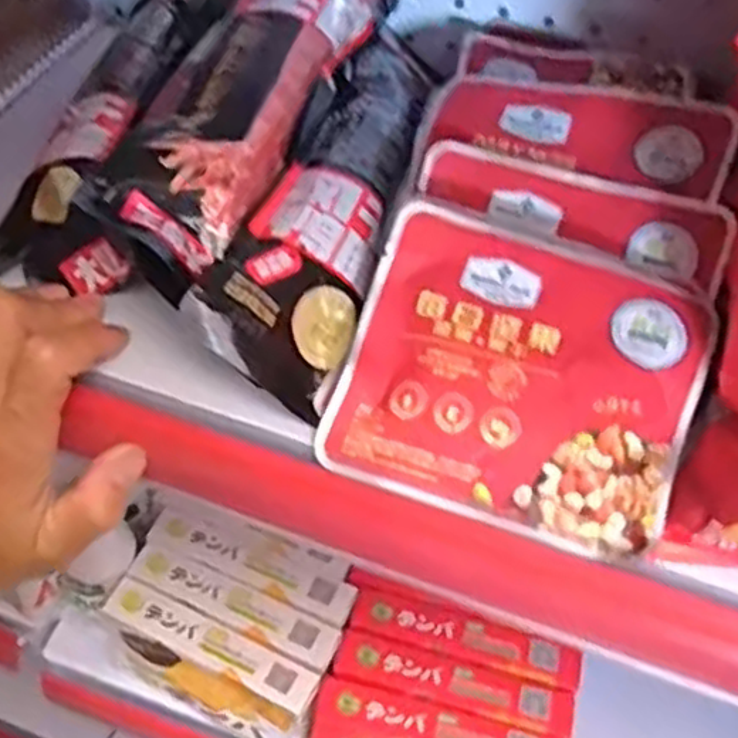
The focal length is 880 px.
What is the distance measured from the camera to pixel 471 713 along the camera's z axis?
52.9 centimetres

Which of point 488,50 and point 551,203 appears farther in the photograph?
point 488,50

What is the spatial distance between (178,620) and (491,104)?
35.3cm

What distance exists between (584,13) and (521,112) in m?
0.113

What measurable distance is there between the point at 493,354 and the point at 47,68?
0.349m

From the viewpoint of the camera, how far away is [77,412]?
1.169ft

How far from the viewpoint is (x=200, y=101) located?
15.16 inches

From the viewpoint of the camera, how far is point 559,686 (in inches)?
21.73

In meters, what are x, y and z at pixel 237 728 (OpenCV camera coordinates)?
(-0.088, 0.243, 0.574)

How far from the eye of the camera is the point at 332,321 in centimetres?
37.8

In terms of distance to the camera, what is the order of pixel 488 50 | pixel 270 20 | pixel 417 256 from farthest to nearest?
pixel 488 50 → pixel 270 20 → pixel 417 256

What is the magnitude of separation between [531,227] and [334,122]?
10.9cm

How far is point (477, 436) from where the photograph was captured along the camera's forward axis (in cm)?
34.5

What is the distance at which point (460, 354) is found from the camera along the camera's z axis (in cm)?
35.7

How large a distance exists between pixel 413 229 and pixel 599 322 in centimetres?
8.3

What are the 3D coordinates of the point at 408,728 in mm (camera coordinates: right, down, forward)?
(23, 214, 517)

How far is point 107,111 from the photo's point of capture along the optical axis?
0.429 m

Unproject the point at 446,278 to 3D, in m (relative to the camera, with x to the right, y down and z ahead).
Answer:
(0.031, -0.036, 0.372)

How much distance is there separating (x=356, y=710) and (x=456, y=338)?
0.273 metres

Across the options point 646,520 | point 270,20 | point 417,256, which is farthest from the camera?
point 270,20

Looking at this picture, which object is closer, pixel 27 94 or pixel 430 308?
pixel 430 308

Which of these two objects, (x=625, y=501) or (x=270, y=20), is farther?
(x=270, y=20)

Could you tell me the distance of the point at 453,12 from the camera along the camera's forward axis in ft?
1.710
